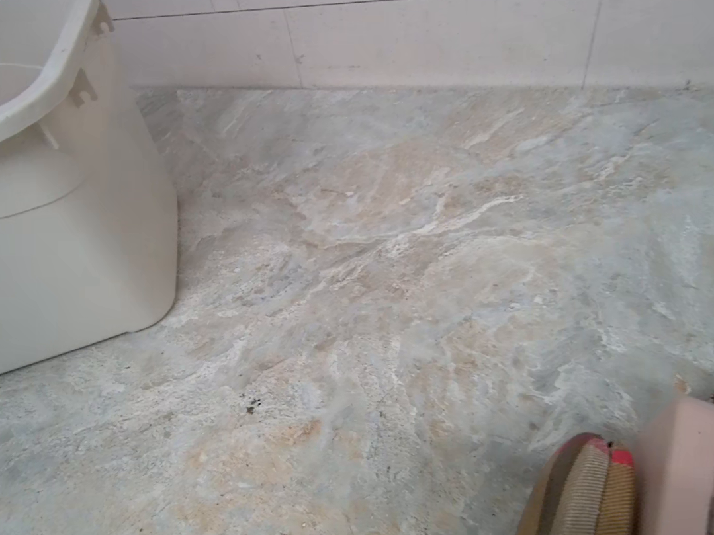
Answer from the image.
the depth at the spot at pixel column 230, row 473?
(A) 27 centimetres (B) 13 centimetres (C) 3 centimetres (D) 6 centimetres

(A)

the depth at the spot at pixel column 153, row 57?
(A) 67 centimetres (B) 37 centimetres (C) 227 centimetres (D) 124 centimetres

(A)

the depth at the spot at pixel column 161, row 75?
(A) 15 centimetres (B) 7 centimetres (C) 32 centimetres (D) 69 centimetres

(D)

the depth at the spot at pixel column 298, row 300?
(A) 16 centimetres (B) 76 centimetres (C) 35 centimetres

(C)

